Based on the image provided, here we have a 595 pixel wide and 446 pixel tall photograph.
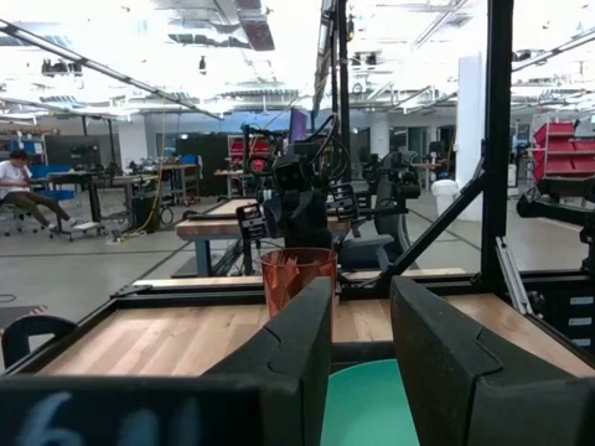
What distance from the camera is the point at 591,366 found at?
0.475 meters

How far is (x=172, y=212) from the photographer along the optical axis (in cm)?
595.6

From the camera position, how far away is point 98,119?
19.931 ft

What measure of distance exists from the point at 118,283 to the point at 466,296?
12.054ft

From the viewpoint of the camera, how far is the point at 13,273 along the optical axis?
14.270 ft

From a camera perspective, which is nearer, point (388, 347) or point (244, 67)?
point (388, 347)

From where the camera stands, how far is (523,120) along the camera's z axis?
545.3 cm

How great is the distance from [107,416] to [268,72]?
6.015 meters

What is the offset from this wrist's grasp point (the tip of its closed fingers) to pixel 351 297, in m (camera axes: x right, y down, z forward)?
(0.086, 0.124, 0.659)

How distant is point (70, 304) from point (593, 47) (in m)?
6.711

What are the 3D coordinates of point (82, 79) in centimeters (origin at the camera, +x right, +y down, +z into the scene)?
(-302.0, -202.2, 589.7)

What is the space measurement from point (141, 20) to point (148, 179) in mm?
2021

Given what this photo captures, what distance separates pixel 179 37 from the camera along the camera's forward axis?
5260 mm

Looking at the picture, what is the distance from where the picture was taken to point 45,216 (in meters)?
5.941

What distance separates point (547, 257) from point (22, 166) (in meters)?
6.315

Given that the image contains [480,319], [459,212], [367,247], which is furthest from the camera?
[367,247]

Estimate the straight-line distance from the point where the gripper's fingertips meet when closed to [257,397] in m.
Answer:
0.076

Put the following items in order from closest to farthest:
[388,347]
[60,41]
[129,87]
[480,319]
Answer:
[388,347]
[480,319]
[60,41]
[129,87]

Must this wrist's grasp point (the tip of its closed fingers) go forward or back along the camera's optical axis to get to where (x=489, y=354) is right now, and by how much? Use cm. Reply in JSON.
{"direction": "back", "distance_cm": 4.6}

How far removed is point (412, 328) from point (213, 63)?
6.128 metres

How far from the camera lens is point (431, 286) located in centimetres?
76.9

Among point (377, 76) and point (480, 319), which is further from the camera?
point (377, 76)

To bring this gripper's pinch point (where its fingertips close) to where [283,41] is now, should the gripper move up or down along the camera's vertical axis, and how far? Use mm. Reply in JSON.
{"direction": "up", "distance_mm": 2371}

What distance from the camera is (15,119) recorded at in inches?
242.08

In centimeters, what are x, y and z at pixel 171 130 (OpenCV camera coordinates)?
(-182.7, -135.3, 604.7)

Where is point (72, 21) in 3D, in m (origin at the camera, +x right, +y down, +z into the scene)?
(-2.551, -2.297, 4.769)

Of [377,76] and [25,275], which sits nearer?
[25,275]
